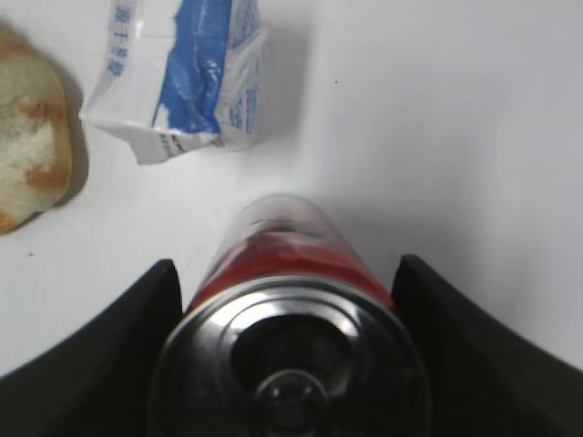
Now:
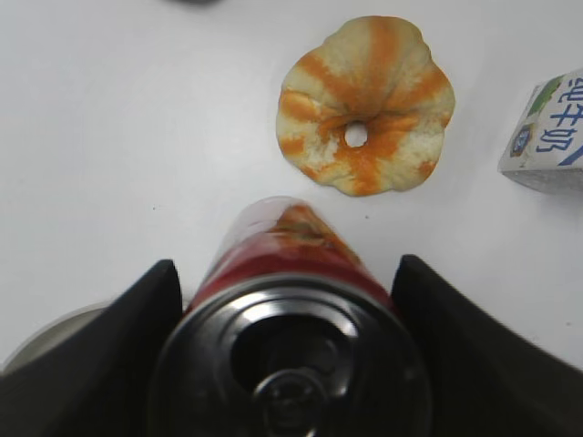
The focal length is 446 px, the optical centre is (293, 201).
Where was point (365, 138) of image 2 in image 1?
out of view
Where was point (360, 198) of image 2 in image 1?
[9, 234]
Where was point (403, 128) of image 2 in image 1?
out of view
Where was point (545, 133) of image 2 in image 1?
hidden
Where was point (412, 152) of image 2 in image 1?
[7, 164]
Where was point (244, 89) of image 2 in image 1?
out of view
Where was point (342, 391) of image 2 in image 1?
moved
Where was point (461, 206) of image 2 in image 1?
[143, 202]
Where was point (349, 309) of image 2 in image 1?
moved
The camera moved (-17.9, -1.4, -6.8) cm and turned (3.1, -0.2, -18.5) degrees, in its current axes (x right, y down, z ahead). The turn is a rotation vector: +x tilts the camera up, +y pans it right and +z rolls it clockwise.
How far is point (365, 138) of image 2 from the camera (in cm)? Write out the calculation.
Same point in image 1: out of view, so can't triangulate
Depth by eye ≈ 28.2 cm
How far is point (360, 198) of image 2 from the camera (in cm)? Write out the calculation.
Same point in image 1: (9, 234)
Lens distortion: small
Without the rotation = (9, 234) rotated by (-3.1, 0.2, 18.5) degrees = (12, 166)
Disparity in x = 12 - 360 = -348 px
Pixels from centre = 12 - 293 = -281 px
Depth = (focal length × move right - pixels from centre × move ahead) / disparity = (446 × (-17.9) - (-281) × (-6.8)) / (-348) = (-7983.4 - 1910.8) / (-348) = -9894.2 / (-348) = 28.4 cm
